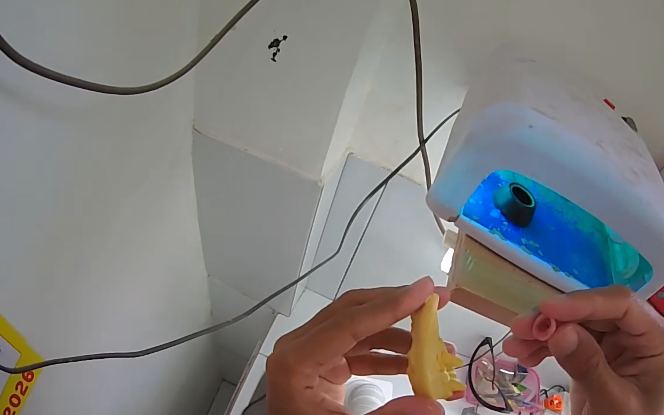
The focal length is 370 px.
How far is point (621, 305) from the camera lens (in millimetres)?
122

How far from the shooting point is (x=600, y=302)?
12.4 centimetres

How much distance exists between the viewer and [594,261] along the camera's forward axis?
240 millimetres

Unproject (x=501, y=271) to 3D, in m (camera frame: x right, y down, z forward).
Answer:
(0.113, 0.041, 0.223)

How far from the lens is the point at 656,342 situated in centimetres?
11.4

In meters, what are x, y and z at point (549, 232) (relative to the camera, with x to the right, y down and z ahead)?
(0.169, 0.015, 0.249)

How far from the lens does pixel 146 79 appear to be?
0.40m

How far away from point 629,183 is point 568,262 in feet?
0.28

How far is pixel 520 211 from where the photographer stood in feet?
0.79

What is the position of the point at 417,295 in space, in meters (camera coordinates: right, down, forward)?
(0.040, 0.041, 0.163)

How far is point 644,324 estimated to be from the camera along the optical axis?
11.9cm

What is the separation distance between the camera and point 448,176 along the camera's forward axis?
8.79 inches

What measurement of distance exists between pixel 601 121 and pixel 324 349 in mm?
257

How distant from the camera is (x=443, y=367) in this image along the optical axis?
0.15m
